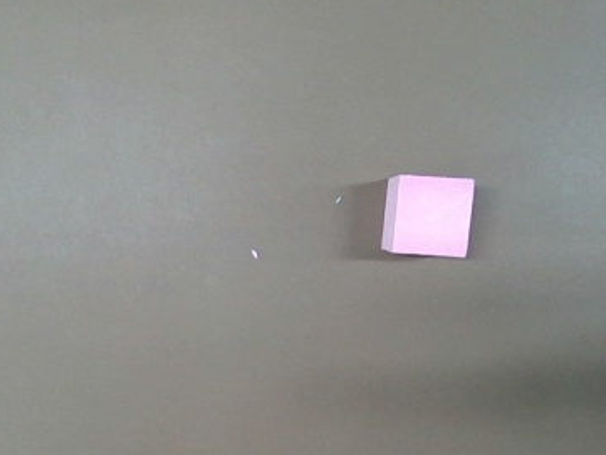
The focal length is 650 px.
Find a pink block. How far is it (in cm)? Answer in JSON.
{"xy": [430, 209], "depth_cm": 52.2}
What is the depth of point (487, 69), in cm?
56.3
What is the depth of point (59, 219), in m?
0.609
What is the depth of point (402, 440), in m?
0.604
